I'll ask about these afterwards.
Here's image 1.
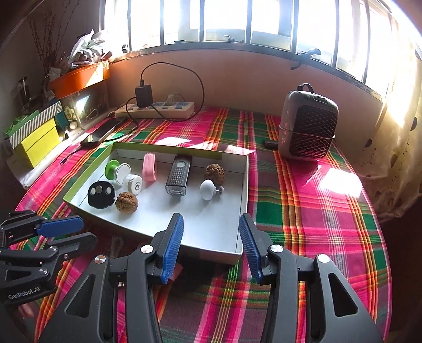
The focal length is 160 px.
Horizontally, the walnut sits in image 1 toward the left.
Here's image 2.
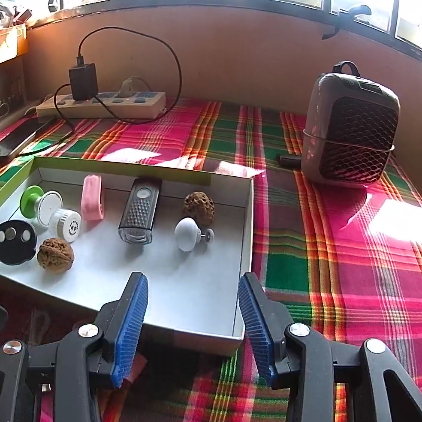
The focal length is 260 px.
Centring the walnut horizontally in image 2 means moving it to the right.
